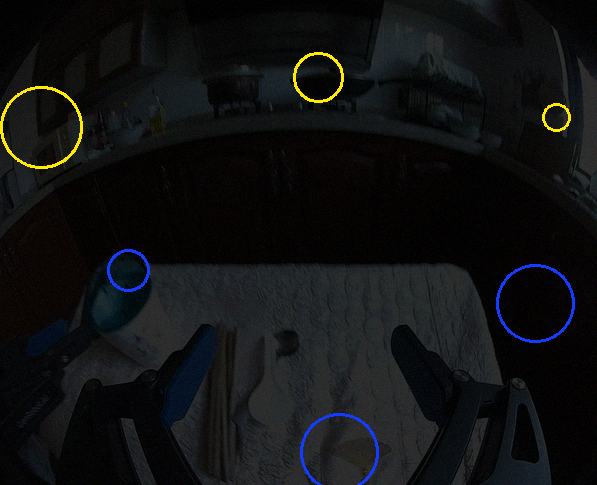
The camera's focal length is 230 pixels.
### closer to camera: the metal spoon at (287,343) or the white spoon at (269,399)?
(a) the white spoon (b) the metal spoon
(a)

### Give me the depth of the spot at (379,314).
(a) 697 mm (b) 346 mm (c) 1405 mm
(b)

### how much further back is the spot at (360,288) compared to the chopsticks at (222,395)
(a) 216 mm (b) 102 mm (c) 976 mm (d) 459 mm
(b)

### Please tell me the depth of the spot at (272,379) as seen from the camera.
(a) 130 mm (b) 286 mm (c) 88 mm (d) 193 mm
(b)

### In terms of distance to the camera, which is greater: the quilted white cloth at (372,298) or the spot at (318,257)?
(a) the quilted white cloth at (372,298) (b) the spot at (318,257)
(b)

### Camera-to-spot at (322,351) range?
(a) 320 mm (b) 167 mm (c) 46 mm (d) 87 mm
(a)

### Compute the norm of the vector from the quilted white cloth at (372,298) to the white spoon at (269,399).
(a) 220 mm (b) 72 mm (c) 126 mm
(a)

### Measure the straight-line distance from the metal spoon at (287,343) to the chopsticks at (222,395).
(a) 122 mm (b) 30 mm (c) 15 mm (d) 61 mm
(a)

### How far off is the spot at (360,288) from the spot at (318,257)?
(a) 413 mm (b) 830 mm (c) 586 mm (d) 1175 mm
(c)

